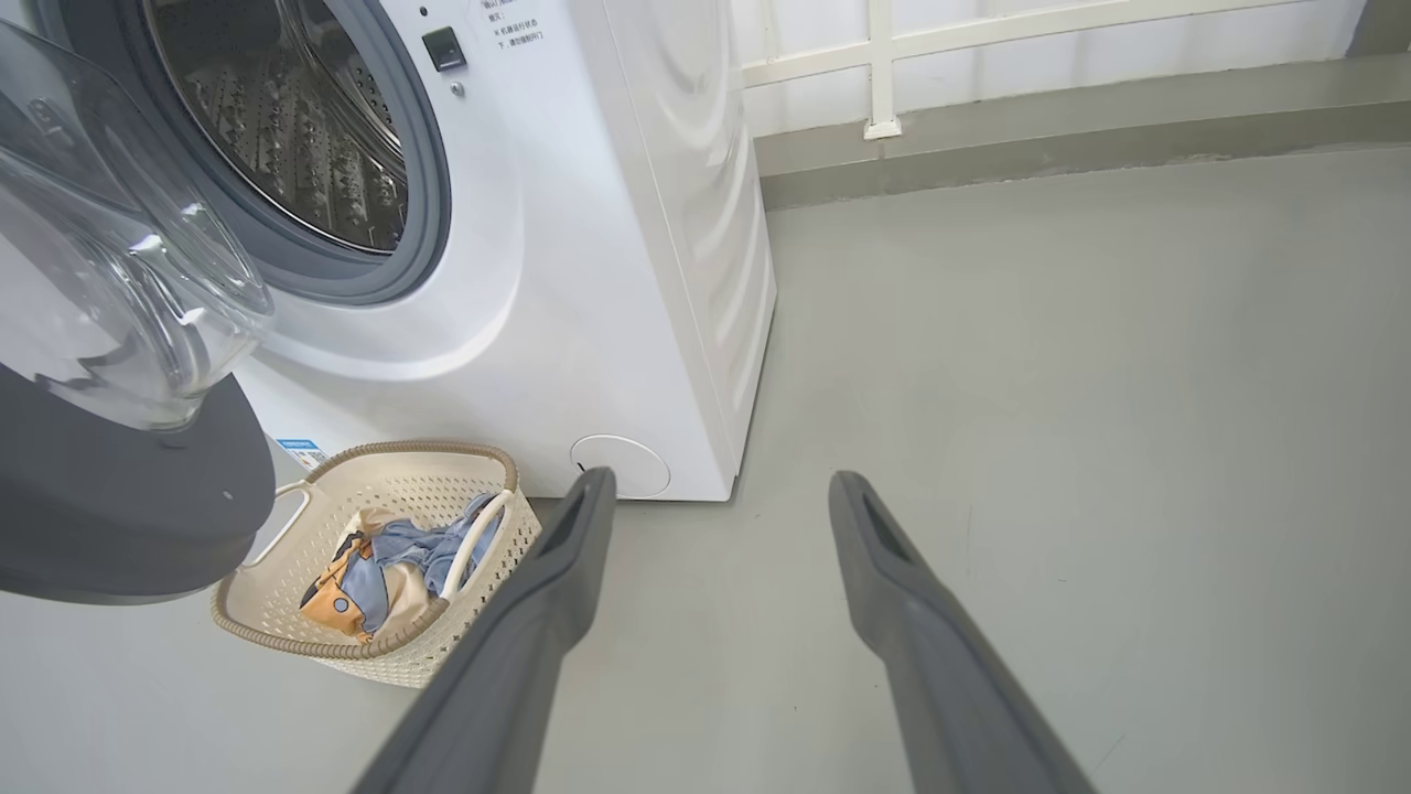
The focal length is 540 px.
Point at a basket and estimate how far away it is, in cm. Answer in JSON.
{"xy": [419, 478], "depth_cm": 60.1}
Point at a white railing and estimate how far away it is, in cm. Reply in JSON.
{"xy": [889, 47], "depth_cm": 92.5}
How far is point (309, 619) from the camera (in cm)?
49.7
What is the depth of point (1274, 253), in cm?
63.4
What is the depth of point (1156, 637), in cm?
37.9
